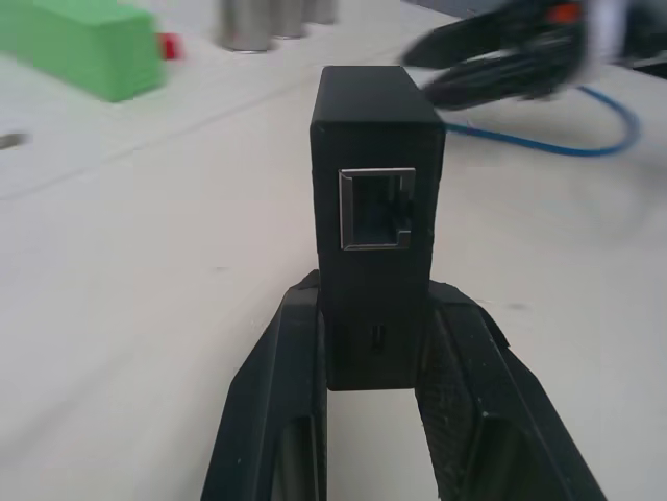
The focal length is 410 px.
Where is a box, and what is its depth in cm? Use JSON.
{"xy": [378, 208], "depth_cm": 7.1}
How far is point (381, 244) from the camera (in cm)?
7.3
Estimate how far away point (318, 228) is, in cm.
7.3
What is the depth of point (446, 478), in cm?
6.9
